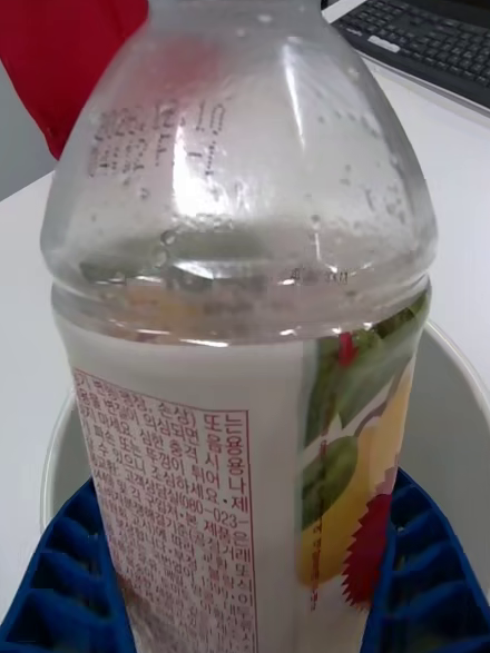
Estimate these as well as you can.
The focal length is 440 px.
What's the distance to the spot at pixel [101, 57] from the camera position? Approximately 644 mm
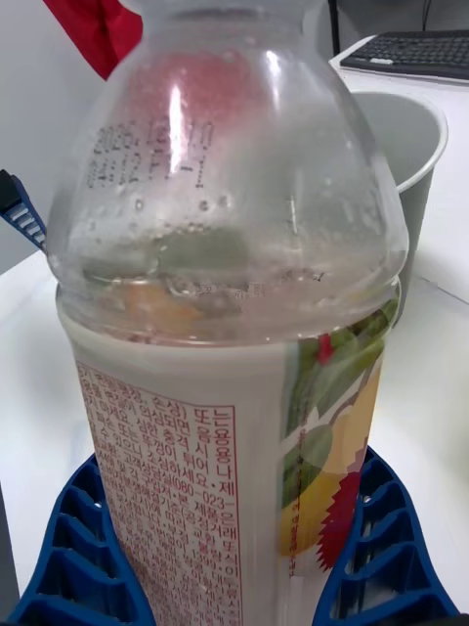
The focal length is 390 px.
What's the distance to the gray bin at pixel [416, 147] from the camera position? Approximately 375 mm
